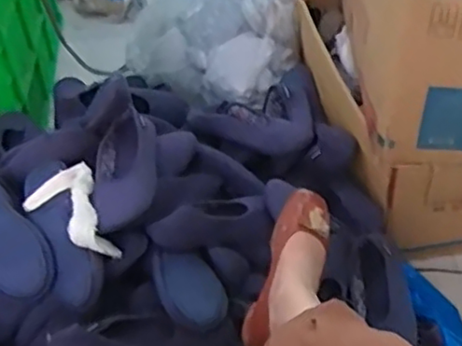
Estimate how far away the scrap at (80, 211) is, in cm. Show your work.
Opposite edges: (82, 161), (118, 258)
Actual size ≈ 15.6 cm
Size in the image = √((118 − 82)² + (258 − 161)²) = 103 px
Focal length ≈ 650 px
Depth = focal length × actual size ÷ size in the image = 650 × 15.6 ÷ 103 = 98.4 cm
